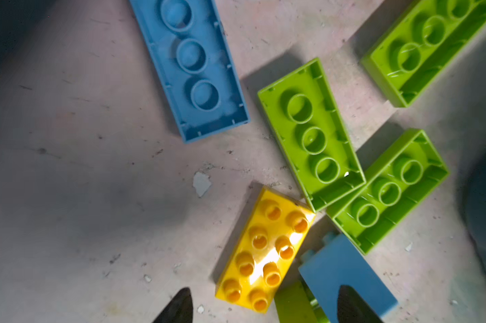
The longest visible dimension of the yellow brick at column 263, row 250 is 0.064 m.
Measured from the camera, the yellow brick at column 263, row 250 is 0.125 m away.
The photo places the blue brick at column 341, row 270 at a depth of 0.120 m.
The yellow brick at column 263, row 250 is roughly 0.034 m across.
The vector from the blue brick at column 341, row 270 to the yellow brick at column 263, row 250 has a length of 0.042 m.
